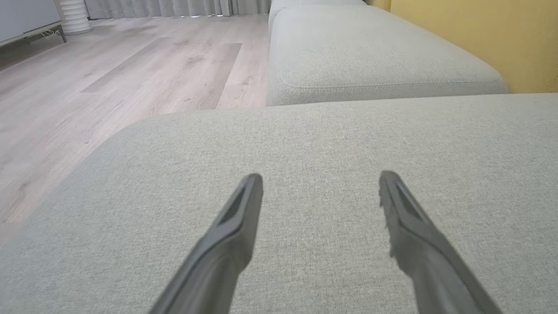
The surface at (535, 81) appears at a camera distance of 0.599 m.
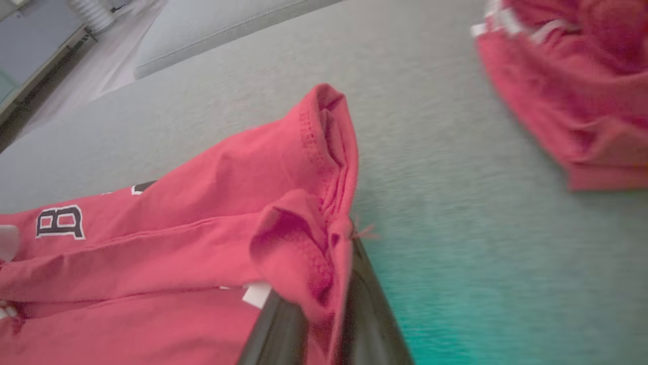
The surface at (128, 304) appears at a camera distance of 0.133 m.
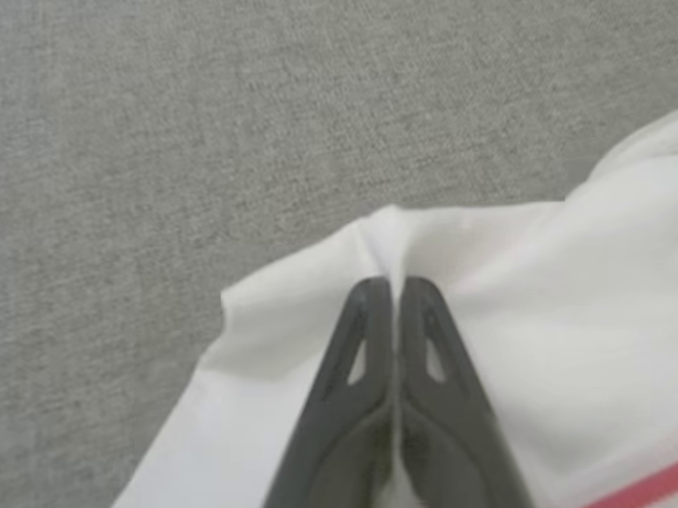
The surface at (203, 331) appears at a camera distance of 0.120 m.
